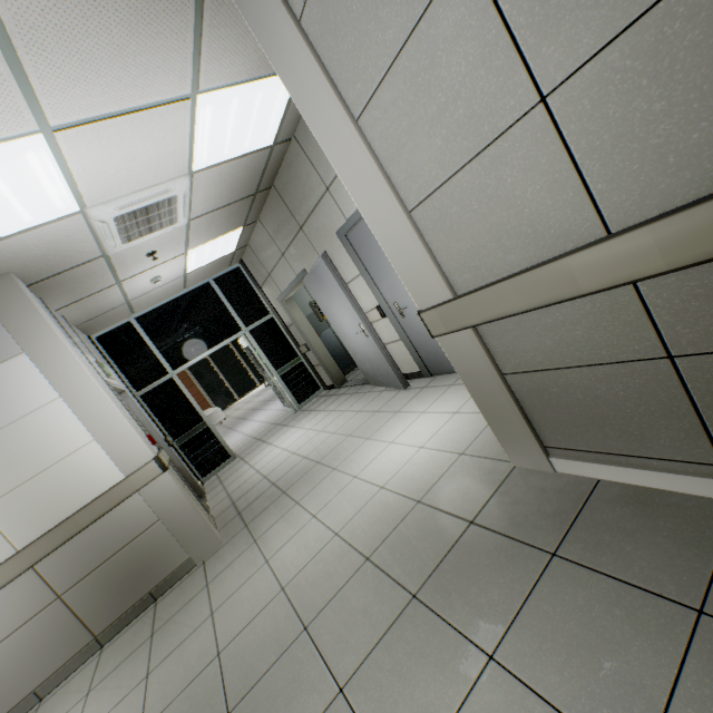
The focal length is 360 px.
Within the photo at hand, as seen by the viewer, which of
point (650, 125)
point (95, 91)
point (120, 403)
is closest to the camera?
point (650, 125)

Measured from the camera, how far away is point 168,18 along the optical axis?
2.02 meters

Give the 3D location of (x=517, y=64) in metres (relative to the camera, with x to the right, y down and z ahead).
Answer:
(0.50, -0.92, 1.12)

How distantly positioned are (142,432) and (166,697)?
264 cm

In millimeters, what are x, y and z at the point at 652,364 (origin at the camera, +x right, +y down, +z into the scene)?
(1095, 31, 1320)

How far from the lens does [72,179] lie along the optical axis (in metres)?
2.71

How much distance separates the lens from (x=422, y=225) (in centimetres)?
175

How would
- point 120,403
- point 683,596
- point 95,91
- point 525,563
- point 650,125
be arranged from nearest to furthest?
point 650,125 → point 683,596 → point 525,563 → point 95,91 → point 120,403

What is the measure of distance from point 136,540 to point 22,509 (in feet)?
3.16

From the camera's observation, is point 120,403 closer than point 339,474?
No

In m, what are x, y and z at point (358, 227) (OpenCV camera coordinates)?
(0.02, -1.47, 4.07)

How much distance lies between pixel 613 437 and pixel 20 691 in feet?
15.9

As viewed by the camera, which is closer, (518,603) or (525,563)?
(518,603)

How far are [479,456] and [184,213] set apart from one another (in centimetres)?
398

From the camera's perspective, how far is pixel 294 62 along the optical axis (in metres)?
1.73

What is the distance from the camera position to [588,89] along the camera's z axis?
103cm

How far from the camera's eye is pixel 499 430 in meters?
2.14

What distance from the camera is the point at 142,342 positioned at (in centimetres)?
657

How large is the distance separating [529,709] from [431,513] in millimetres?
1136

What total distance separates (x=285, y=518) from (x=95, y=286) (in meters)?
3.79

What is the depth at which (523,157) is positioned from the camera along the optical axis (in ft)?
4.11

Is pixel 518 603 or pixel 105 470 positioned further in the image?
pixel 105 470

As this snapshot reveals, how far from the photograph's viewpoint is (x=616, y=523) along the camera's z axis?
5.06ft
